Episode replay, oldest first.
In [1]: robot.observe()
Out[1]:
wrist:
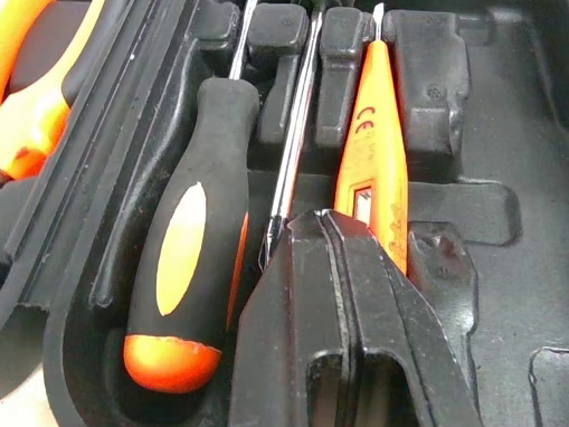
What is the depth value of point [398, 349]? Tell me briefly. Estimated at 69 millimetres.
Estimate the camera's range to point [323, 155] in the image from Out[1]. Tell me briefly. Close to 124 millimetres.
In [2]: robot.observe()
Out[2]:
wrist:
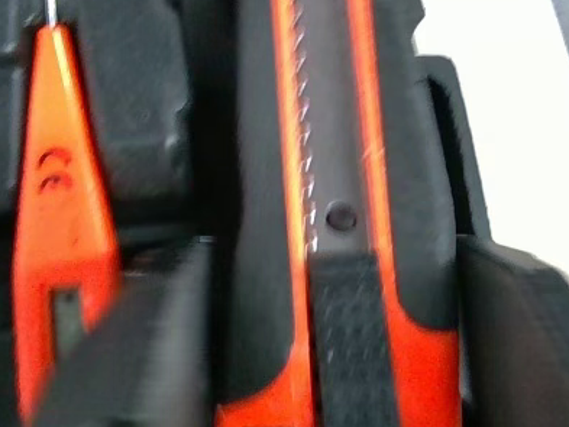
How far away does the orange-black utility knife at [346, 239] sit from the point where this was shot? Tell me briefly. About 91 millimetres.
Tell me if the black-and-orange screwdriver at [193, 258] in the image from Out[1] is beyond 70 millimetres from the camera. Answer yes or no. yes
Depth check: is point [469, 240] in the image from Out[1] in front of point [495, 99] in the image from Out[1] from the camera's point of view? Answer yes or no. yes
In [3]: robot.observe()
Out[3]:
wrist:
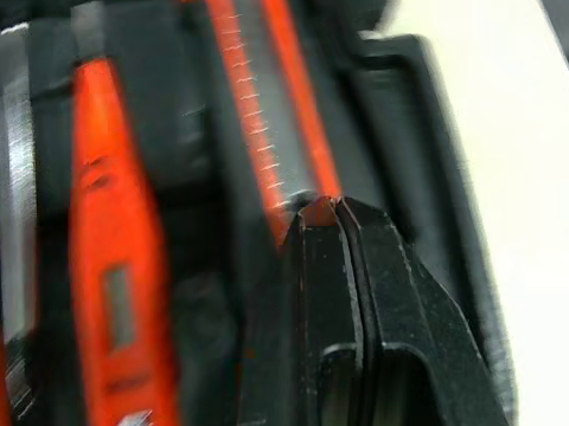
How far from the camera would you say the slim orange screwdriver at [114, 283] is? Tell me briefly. Looks like 103 millimetres.
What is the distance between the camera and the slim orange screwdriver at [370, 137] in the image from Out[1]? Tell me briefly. That's 115 millimetres.
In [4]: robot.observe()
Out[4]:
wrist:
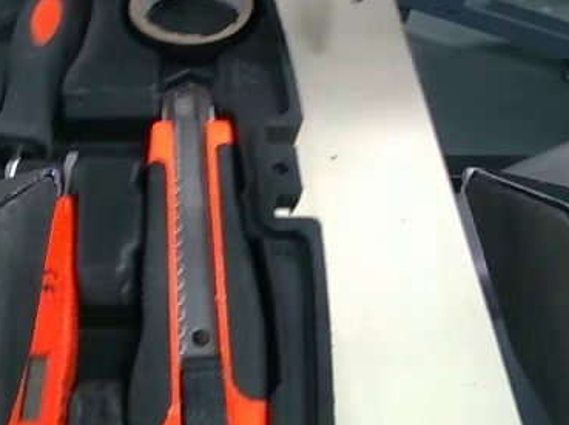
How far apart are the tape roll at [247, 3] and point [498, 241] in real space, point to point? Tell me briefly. roughly 176 millimetres
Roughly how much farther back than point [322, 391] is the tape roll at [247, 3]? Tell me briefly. About 80 millimetres further away.
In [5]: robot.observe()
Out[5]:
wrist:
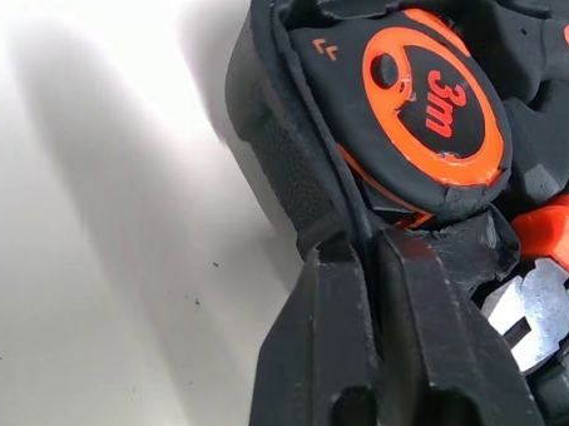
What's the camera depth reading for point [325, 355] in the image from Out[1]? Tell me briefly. Roughly 67 millimetres from the viewpoint.
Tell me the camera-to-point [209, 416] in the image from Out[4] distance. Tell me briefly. Approximately 163 millimetres.
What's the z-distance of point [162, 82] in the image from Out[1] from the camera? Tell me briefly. Around 125 millimetres.
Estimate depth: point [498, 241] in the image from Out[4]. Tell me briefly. Somewhere near 99 millimetres.
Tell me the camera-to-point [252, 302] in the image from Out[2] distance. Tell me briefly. Its depth is about 87 millimetres.
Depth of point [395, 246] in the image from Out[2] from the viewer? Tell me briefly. About 91 millimetres from the camera.
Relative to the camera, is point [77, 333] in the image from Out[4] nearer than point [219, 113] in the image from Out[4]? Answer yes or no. yes
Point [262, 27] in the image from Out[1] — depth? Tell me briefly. About 137 millimetres.
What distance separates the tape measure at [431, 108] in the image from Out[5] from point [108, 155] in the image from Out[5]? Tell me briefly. ~75 millimetres
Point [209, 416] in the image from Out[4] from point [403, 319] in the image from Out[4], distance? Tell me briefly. Roughly 72 millimetres.
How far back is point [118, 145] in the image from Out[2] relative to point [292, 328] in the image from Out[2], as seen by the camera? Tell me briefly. Estimated 20 millimetres.
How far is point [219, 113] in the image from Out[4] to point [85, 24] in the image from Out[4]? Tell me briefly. It comes to 74 millimetres.
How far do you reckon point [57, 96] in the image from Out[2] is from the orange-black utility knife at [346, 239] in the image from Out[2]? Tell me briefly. approx 61 millimetres
